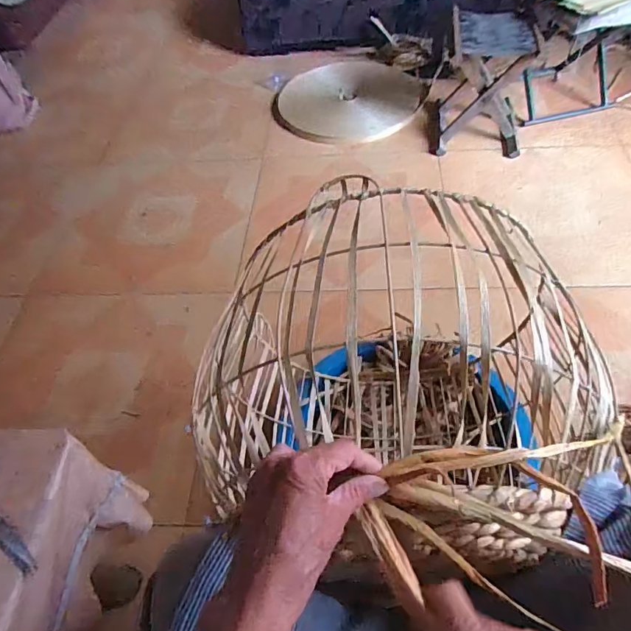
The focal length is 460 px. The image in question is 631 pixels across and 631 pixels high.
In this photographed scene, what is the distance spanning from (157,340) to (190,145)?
843mm

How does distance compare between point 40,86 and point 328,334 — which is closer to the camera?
point 328,334

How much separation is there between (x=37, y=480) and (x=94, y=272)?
2.645 ft

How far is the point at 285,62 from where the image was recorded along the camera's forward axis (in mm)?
1892

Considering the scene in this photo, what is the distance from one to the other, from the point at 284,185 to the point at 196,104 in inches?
26.63

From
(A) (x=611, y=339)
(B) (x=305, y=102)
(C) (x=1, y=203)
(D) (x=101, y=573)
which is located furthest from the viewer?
(B) (x=305, y=102)

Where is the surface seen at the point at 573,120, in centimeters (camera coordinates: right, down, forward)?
(86.5, -65.1, 150.6)

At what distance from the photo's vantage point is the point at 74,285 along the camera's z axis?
1229 mm

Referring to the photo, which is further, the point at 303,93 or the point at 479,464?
the point at 303,93

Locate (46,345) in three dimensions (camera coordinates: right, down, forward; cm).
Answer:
(-66.2, 7.6, 115.9)

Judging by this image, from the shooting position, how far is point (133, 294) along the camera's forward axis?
48.45 inches

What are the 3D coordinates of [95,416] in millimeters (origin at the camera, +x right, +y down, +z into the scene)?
(-503, 232, 1063)

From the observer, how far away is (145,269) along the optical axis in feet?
4.132

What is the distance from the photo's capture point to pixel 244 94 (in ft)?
5.997

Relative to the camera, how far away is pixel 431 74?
5.698ft

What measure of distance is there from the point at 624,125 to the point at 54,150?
6.380 ft

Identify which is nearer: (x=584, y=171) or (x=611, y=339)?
(x=611, y=339)

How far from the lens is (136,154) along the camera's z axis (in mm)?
1679

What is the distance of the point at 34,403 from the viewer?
42.88 inches

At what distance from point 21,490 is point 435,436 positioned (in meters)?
0.662

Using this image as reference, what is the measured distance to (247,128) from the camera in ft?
5.588

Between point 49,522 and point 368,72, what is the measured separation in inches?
70.69

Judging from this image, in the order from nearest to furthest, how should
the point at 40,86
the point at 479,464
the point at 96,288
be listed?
the point at 479,464 < the point at 96,288 < the point at 40,86
